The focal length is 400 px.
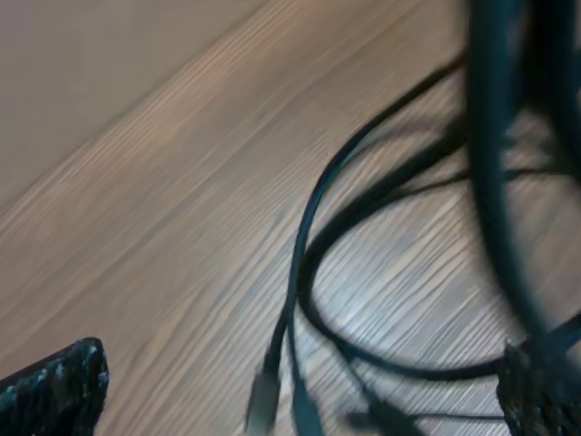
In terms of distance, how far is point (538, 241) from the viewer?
364 millimetres

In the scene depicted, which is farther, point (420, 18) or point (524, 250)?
point (420, 18)

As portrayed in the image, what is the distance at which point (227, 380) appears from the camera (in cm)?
35.7

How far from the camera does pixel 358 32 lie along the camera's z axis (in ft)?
1.702

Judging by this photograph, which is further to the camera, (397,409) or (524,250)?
(524,250)

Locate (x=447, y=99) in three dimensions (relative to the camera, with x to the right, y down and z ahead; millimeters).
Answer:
(179, -134, 450)

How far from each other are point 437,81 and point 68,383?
1.575 ft

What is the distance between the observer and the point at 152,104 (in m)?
0.520

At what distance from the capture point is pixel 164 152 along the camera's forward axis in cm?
48.3

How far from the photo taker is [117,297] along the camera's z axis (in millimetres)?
410

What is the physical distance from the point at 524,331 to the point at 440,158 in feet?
0.611

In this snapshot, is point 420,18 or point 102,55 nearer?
point 102,55

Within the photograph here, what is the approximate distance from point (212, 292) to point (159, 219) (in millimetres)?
108

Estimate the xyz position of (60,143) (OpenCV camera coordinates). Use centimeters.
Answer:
(-27.3, -8.8, 48.9)

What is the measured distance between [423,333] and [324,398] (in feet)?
0.334

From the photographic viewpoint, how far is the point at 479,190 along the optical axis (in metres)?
0.396

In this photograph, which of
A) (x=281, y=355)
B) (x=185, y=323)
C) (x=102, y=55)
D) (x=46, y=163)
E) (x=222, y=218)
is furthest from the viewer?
(x=46, y=163)

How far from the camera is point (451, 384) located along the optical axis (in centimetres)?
32.5

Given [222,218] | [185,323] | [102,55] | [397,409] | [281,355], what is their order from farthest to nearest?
[102,55] → [222,218] → [185,323] → [281,355] → [397,409]

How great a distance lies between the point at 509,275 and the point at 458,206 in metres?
0.080

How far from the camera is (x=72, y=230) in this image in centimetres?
45.5

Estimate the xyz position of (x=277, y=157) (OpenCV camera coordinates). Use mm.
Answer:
(-14, -68, 453)

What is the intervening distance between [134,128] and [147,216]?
13.0 cm
